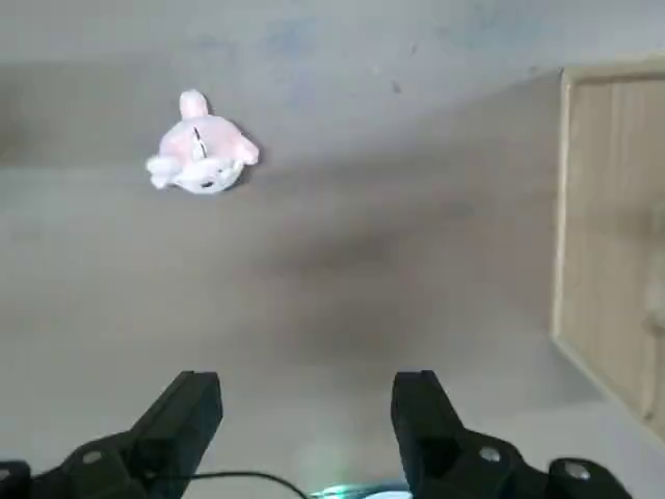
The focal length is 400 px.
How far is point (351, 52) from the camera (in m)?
0.408
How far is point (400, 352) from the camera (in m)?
0.530
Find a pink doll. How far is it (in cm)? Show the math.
Location: (204, 155)
Edge pixels: (168, 131), (228, 187)
Size in the image = √((228 − 168)² + (187 − 131)²) = 82 px
Actual size ≈ 7.6 cm
Distance from the camera = focal length × actual size / size in the image = 400 × 7.6 / 82 = 37.1 cm
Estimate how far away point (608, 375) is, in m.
0.415
